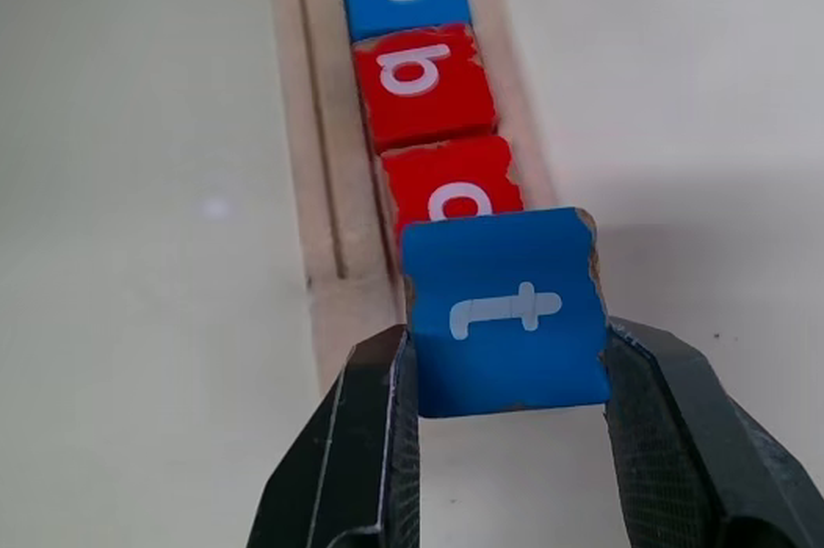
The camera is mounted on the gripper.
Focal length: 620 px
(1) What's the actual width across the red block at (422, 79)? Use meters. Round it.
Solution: 0.03 m
